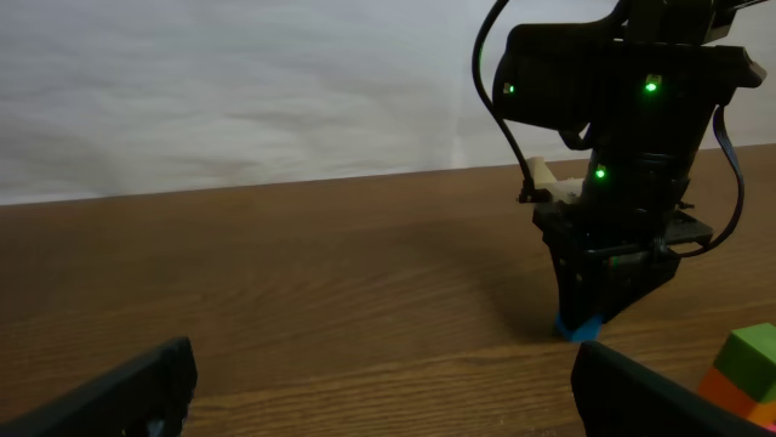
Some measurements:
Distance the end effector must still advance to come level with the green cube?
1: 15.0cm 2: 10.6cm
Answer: 2
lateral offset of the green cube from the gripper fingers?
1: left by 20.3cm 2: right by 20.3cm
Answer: 2
